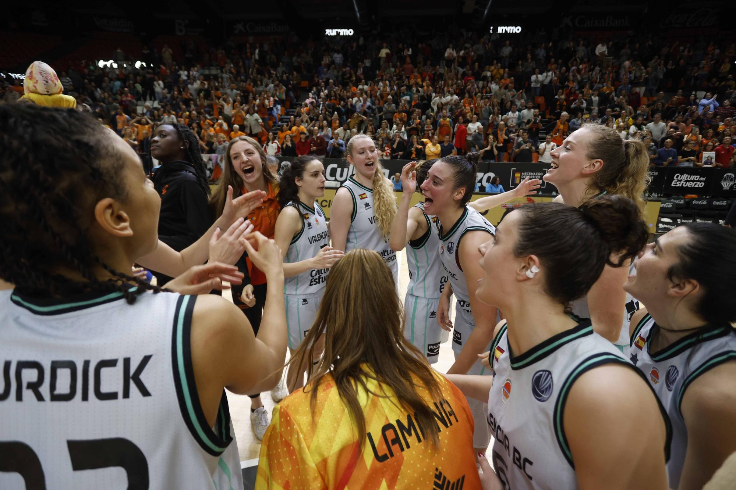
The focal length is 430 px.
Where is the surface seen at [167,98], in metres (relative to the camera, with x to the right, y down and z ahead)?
(-8.96, -6.55, 19.22)

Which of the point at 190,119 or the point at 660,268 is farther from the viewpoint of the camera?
the point at 190,119

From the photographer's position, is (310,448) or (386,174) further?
(386,174)

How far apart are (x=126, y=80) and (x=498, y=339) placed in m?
24.1

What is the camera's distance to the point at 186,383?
36.7 inches

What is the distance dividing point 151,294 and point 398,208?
8.36 ft

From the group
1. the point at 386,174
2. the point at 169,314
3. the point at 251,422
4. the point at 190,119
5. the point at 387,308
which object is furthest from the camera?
the point at 190,119

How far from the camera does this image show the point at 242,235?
1561 mm

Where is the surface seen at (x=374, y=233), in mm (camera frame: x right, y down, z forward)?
(56, -103, 3746)

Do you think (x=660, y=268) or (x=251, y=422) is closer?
(x=660, y=268)

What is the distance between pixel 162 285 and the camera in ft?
11.4

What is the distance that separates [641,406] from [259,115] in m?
18.4

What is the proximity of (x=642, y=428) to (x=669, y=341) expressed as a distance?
0.64m

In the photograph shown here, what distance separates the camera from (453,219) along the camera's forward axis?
2.80 metres

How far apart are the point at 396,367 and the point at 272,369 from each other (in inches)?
15.5

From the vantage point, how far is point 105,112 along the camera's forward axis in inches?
702

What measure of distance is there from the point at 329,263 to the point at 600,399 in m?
1.78

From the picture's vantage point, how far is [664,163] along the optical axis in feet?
37.4

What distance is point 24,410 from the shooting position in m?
0.91

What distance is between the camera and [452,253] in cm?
276

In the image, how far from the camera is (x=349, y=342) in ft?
4.48

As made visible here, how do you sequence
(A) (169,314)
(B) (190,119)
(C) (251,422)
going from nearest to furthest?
(A) (169,314), (C) (251,422), (B) (190,119)

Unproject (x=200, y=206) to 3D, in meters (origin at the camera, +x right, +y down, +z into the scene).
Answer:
(-1.23, -0.29, 3.17)
